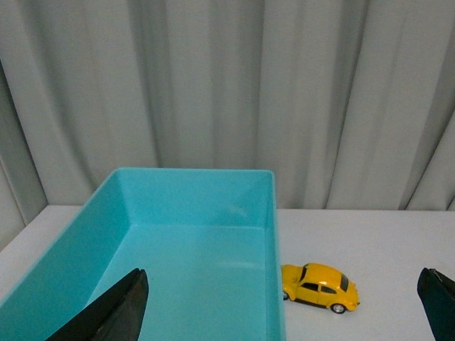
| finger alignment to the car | Right: 76 millimeters; down: 219 millimeters. |
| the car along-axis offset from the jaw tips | 216 millimeters. |
